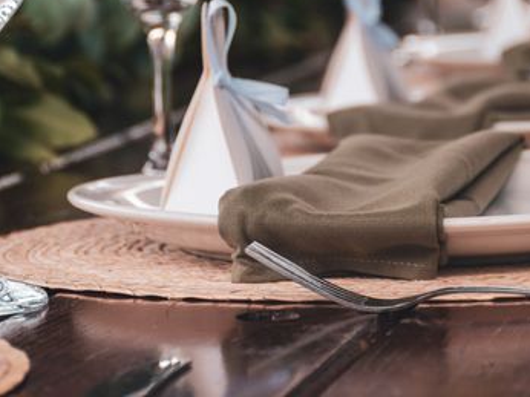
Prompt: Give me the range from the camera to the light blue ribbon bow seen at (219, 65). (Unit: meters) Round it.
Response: 1.15 meters

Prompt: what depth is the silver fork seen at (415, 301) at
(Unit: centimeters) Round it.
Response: 100 centimeters

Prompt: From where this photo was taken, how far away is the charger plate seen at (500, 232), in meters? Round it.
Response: 1.04 meters

